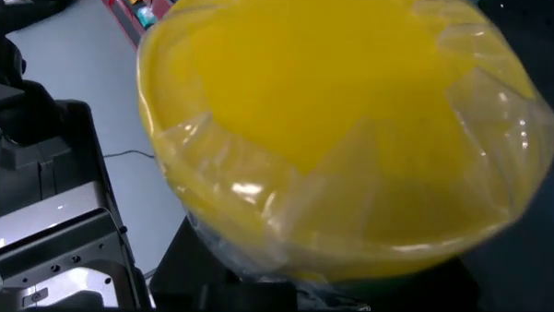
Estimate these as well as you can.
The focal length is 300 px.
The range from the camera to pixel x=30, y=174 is 0.426 m.
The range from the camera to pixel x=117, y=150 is 1.480 m.
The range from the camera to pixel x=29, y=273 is 0.376 m.
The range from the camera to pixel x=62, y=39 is 2.126 m.
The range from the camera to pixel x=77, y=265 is 0.382 m.
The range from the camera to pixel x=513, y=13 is 0.337 m.
